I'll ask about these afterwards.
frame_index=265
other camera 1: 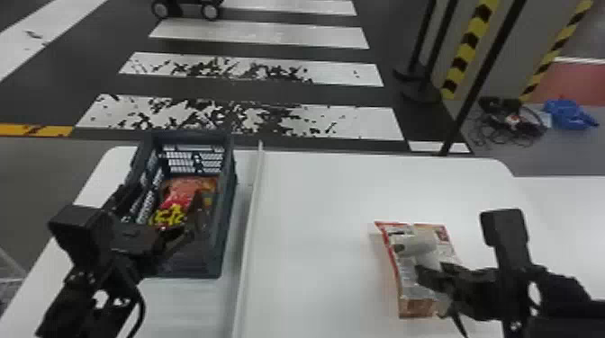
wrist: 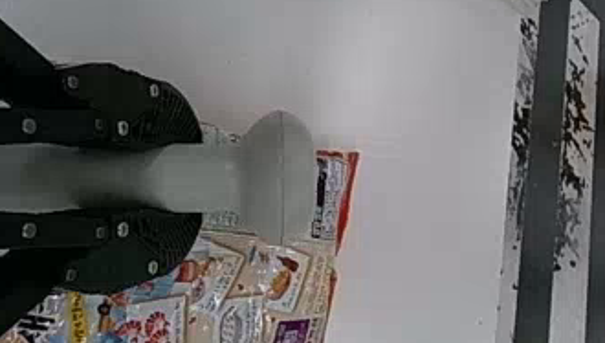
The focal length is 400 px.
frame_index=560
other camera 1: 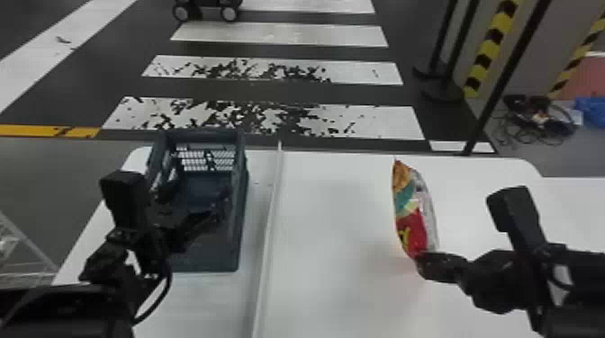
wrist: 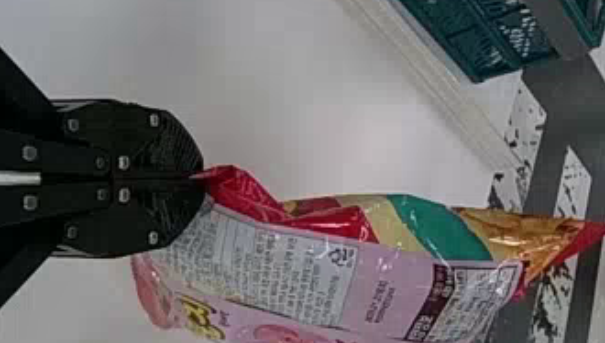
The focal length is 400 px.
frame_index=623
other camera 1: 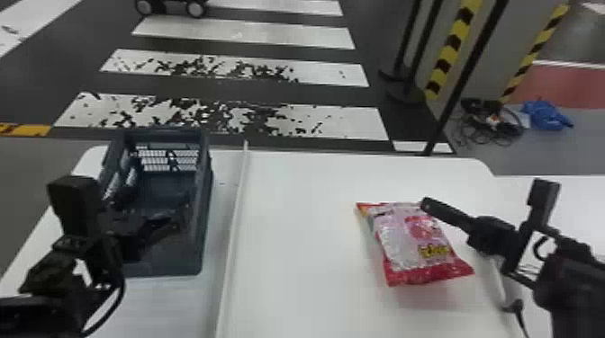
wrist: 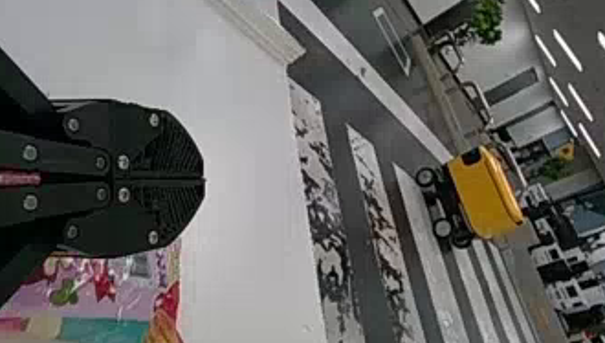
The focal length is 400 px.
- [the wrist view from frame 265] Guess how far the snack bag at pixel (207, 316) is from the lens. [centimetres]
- roughly 23.2 centimetres
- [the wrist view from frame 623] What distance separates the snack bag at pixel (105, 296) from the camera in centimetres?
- roughly 23.1 centimetres
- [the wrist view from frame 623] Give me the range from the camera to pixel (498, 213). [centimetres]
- roughly 328.7 centimetres
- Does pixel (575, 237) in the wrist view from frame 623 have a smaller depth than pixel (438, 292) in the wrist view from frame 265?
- no
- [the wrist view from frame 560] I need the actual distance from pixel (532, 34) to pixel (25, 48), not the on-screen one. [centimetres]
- roughly 50.8 centimetres
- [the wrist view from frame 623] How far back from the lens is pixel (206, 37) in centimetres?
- roughly 51.4 centimetres
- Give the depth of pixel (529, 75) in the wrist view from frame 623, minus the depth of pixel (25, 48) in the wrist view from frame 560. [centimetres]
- 1022.0 centimetres
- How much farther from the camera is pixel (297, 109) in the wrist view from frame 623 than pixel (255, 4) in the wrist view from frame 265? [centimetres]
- 208.1 centimetres
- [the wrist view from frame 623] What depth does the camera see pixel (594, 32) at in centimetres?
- roughly 616.8 centimetres
